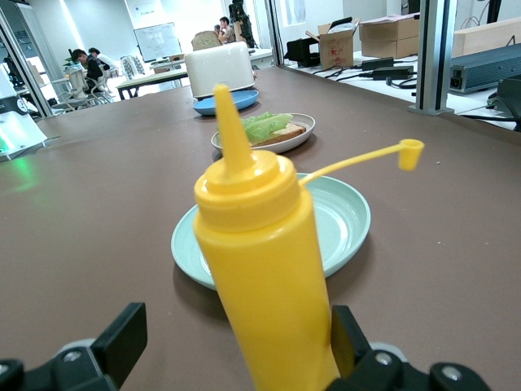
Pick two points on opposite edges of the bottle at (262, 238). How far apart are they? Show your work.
True size ≈ 4.1 cm
Edges: (201, 249), (317, 230)
Apparent size = √((317 - 201)² + (249 - 230)²) = 118 px
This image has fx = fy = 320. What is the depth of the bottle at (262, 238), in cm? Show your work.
Depth = focal length × true size / apparent size = 320 × 4.1 / 118 = 11.1 cm
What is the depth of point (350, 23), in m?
1.233
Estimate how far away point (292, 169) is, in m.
0.106
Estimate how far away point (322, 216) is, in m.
0.339
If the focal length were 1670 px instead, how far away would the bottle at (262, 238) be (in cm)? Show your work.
Depth = focal length × true size / apparent size = 1670 × 4.1 / 118 = 58.0 cm
